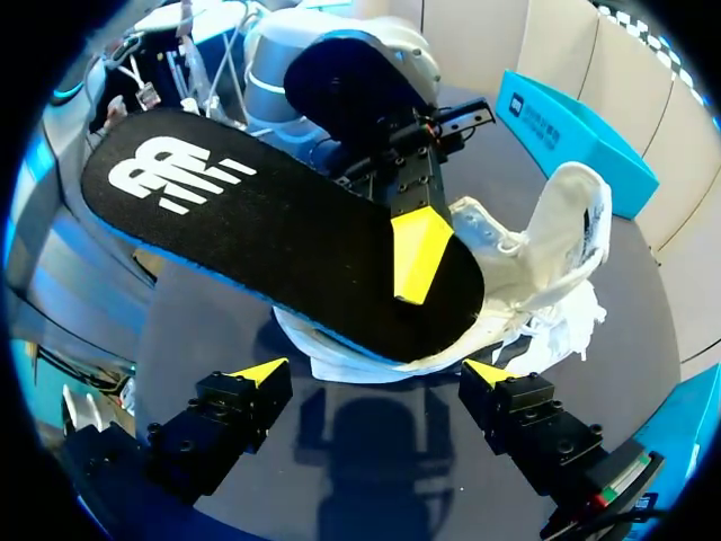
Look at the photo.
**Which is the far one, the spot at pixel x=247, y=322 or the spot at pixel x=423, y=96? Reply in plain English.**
The spot at pixel x=247, y=322 is the more distant one.

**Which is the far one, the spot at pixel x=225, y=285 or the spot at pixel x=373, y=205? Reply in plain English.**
The spot at pixel x=225, y=285 is the more distant one.

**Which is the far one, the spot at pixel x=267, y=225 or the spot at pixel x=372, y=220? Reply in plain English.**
The spot at pixel x=372, y=220 is the more distant one.

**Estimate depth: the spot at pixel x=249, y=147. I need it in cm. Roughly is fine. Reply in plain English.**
Around 7 cm.

